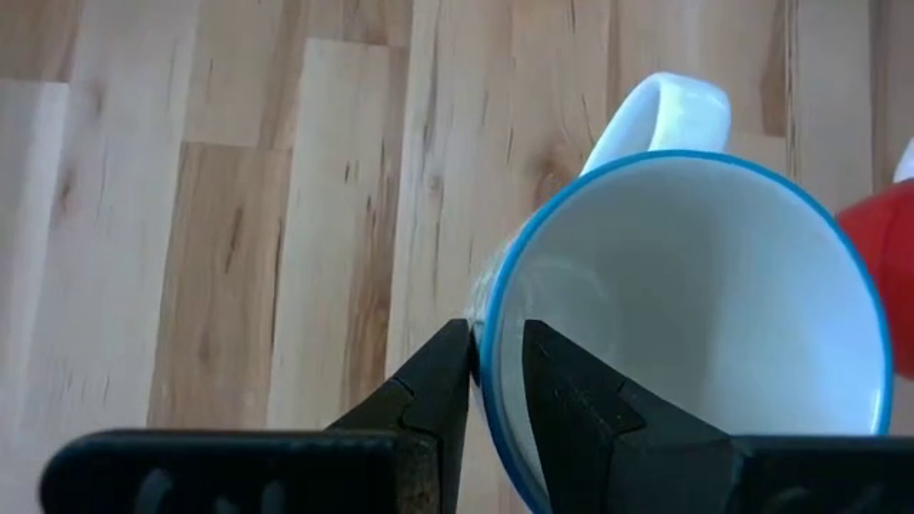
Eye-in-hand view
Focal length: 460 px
With the camera held level facing north, which way from centre lies the handle @ column 674, row 112, east or west?
east
To push the white mug @ column 744, row 284 out of the shot without it ever being centred, should the camera turn left or right?
left
To bring the white mug @ column 744, row 284 within the gripper's grasp, should the gripper travel toward the camera image's right side?
yes
